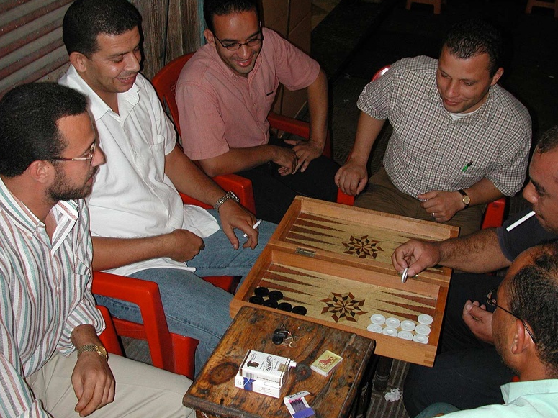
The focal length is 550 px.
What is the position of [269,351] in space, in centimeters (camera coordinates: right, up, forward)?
(-3, -42, 163)

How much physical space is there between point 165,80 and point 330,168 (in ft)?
3.25

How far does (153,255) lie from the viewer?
6.90 ft

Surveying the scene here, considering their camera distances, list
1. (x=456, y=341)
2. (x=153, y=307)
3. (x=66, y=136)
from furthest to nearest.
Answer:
(x=456, y=341) → (x=153, y=307) → (x=66, y=136)

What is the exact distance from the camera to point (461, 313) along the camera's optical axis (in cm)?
228

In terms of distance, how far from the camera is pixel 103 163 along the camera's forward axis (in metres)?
1.91

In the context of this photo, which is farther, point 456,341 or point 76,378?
point 456,341

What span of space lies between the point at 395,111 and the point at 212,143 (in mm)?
893

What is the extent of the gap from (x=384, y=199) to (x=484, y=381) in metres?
1.05

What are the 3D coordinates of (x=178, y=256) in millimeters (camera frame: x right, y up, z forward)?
(-394, -187, 2169)

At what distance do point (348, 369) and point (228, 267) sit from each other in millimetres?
946

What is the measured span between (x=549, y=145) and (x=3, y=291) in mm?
1724

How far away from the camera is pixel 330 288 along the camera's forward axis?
209cm

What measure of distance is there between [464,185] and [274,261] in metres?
1.06

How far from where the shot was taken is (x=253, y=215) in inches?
98.0

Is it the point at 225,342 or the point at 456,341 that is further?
the point at 456,341

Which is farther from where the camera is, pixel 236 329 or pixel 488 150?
pixel 488 150

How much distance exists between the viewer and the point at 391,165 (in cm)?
280

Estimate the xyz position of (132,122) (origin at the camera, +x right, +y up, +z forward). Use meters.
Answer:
(-0.58, 0.34, 2.19)

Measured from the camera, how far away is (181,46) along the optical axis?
298 cm

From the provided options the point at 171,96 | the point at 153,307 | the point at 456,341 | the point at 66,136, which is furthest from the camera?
the point at 171,96

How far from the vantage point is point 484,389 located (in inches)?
76.1

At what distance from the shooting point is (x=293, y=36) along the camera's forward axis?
4.27 metres
